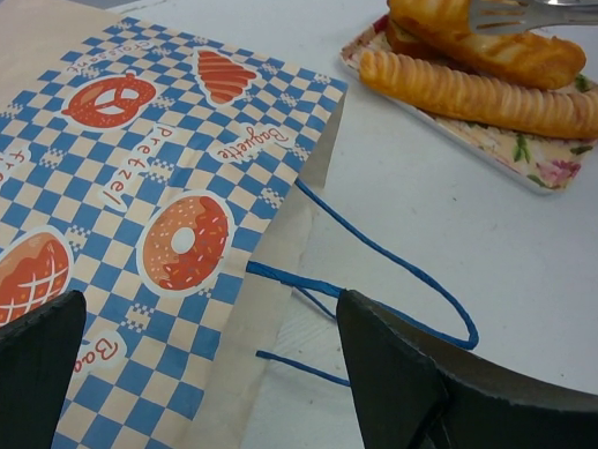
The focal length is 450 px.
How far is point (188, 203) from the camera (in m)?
0.21
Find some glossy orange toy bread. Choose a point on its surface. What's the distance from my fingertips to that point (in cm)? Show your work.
Where the fingertips would meet: pixel (216, 296), depth ~ 14.8 cm
Glossy orange toy bread: pixel (438, 90), depth ~ 50.0 cm
Forward = object depth - fingertip depth = 50.0 - 14.8 = 35.2 cm
Right of the fingertips ~ 22.8 cm
Down from the fingertips ~ -17.1 cm
Distance = sqrt(forward**2 + right**2 + down**2) = sqrt(35.2**2 + 22.8**2 + (-17.1)**2) = 45.3 cm
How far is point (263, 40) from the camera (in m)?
0.58
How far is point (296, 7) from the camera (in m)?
0.62
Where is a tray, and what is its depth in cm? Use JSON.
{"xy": [543, 163], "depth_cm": 50.1}
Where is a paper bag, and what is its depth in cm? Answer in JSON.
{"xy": [112, 157], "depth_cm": 22.9}
